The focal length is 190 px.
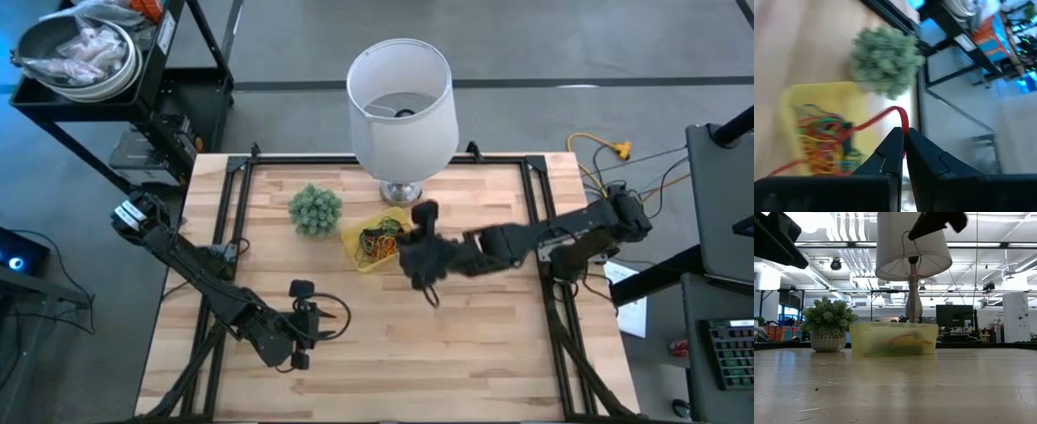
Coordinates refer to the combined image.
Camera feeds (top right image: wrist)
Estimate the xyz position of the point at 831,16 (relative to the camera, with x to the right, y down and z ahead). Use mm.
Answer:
(-144, -200, 423)

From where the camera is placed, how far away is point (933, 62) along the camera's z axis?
2762 mm

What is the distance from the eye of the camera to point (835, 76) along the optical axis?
386 mm

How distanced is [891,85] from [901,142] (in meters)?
0.277

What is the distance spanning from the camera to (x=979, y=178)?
42mm

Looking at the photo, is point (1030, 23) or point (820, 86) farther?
point (1030, 23)

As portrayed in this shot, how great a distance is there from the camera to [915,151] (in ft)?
0.275

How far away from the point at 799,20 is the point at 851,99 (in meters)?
0.184

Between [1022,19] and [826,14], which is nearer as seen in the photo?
[826,14]

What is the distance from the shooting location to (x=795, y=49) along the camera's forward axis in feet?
1.105

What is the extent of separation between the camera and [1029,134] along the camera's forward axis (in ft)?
10.142

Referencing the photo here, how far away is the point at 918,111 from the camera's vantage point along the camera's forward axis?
57.2 cm

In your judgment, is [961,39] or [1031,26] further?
[1031,26]

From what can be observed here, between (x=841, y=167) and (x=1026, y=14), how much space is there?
422.6 cm

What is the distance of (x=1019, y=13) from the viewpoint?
11.124 ft

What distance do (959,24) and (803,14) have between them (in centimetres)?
106.2

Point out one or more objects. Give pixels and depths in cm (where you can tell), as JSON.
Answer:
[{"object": "bin", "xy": [817, 118], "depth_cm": 32.1}, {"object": "red rubber band", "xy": [873, 120]}]

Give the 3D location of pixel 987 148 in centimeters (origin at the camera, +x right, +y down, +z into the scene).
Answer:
(156.4, 72.6, 330.6)
